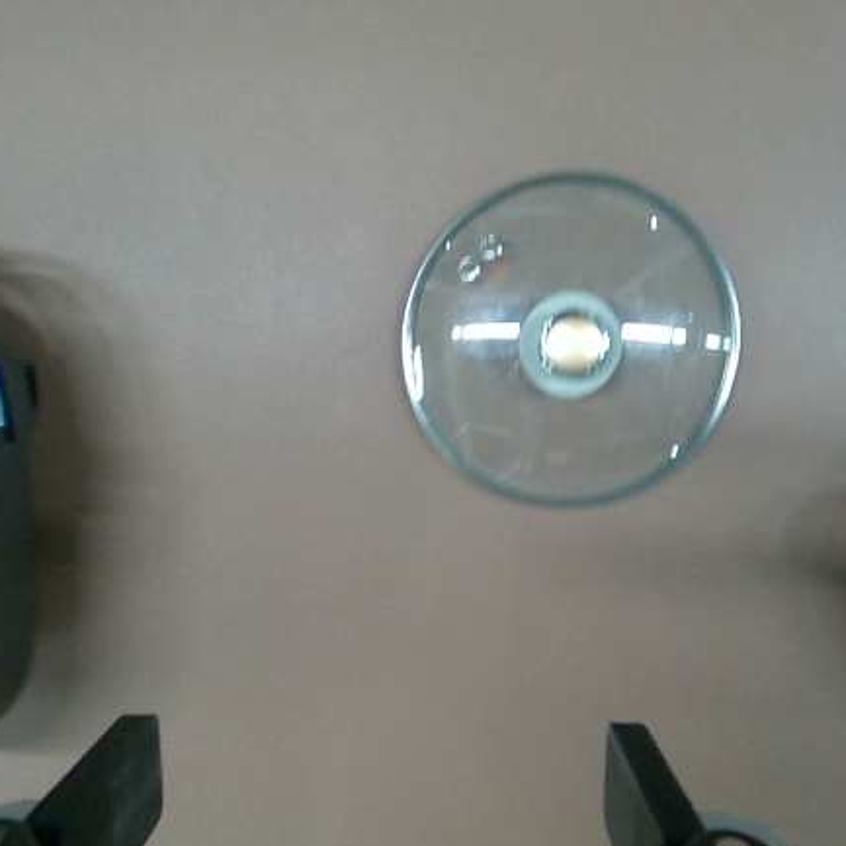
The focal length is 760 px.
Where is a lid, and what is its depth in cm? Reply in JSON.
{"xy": [571, 346], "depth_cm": 55.2}
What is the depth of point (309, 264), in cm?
55.8
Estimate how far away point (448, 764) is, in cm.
61.8
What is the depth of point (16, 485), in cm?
53.4
